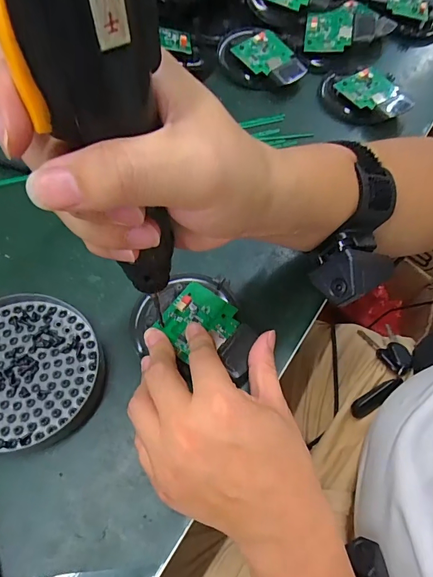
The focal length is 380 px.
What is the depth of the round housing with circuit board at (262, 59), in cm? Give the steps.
Endpoints: (220, 65), (306, 65)
True span ≈ 9.9 cm
Apparent span = 306 - 220 = 86 px
Distance from the camera = focal length * true span / apparent span = 380 * 9.9 / 86 = 43.7 cm
